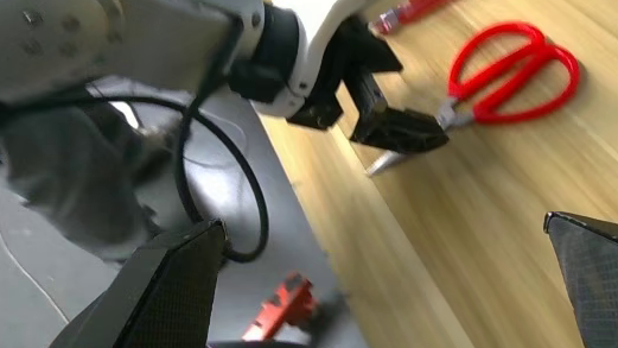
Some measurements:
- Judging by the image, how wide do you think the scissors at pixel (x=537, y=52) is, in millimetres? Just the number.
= 89
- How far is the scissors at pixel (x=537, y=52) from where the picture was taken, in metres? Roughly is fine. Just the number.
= 0.33
